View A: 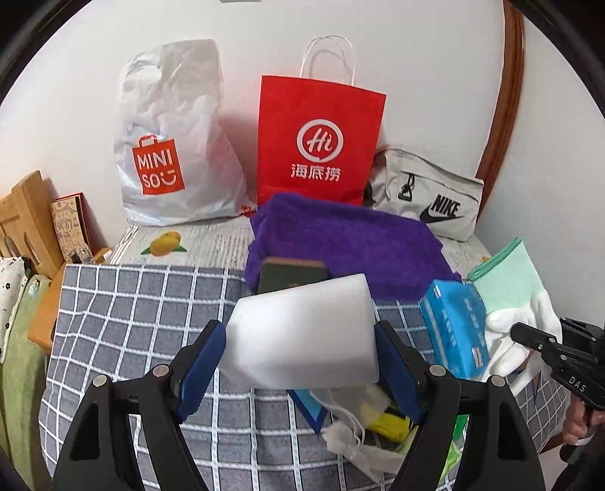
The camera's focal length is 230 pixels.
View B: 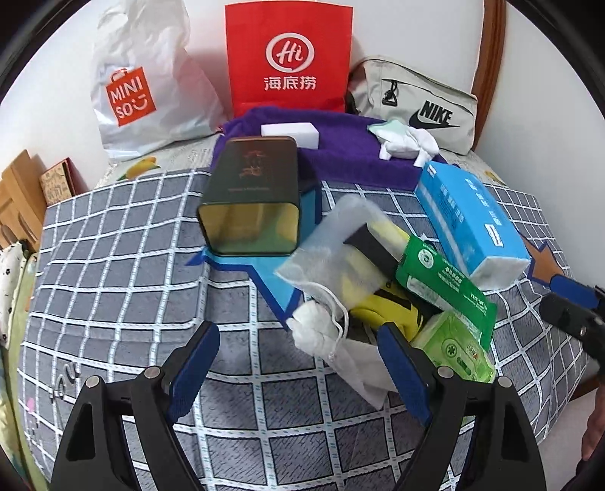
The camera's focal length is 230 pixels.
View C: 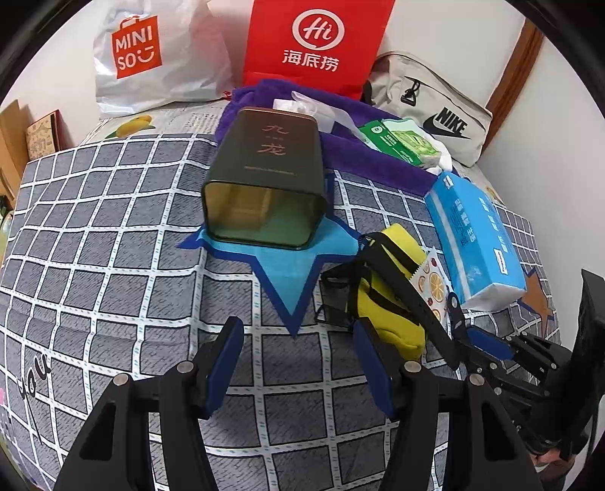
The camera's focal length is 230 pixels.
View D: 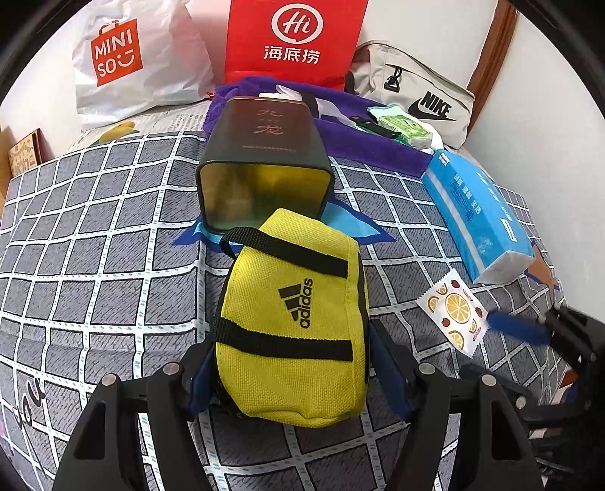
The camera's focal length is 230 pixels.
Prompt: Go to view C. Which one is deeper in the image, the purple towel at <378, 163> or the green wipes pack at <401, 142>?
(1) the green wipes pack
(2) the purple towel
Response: (1) the green wipes pack

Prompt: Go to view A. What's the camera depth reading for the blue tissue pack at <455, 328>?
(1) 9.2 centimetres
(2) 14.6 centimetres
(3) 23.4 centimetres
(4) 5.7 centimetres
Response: (3) 23.4 centimetres

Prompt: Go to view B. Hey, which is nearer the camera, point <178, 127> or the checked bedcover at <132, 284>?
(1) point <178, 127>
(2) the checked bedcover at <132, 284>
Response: (2) the checked bedcover at <132, 284>

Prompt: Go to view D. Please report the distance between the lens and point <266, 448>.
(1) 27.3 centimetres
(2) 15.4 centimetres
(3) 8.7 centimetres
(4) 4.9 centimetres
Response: (3) 8.7 centimetres

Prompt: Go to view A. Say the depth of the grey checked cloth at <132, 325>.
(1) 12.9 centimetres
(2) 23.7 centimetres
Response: (2) 23.7 centimetres

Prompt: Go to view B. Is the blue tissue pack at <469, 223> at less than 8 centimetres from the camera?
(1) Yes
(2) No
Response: (2) No

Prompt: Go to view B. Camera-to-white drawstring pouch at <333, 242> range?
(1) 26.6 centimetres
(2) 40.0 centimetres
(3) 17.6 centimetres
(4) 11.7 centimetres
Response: (3) 17.6 centimetres

